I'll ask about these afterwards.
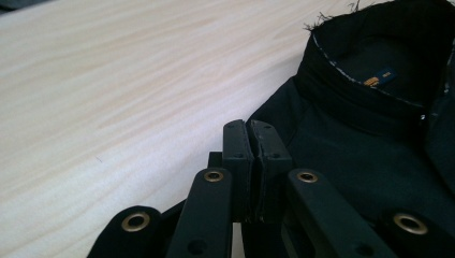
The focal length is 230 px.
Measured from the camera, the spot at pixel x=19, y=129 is 17.9 cm away.
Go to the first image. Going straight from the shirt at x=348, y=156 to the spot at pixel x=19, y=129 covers 25.2 cm.
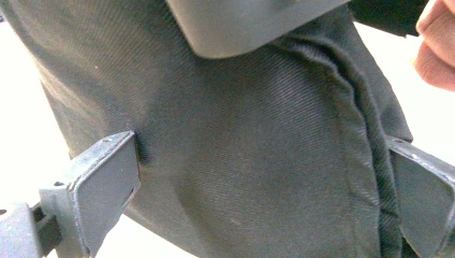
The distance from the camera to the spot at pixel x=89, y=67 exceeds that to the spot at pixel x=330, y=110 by 2.2 cm.
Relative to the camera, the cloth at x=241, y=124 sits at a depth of 7.5 cm.
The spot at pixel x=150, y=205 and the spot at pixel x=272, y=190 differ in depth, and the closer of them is the spot at pixel x=272, y=190.
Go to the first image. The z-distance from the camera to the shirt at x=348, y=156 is 17.4 cm.
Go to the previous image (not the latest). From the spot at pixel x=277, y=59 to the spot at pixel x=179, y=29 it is 10.2 cm.
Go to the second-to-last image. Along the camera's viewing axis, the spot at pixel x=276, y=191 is 8.2 cm out.
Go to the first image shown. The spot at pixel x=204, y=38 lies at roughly 22.8 cm from the camera.
